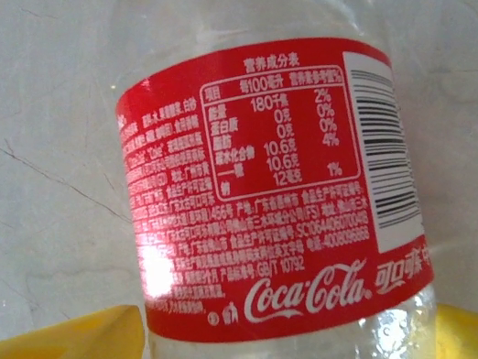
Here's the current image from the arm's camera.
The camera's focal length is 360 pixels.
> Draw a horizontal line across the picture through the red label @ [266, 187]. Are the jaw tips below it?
yes
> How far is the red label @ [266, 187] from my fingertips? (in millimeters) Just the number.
46
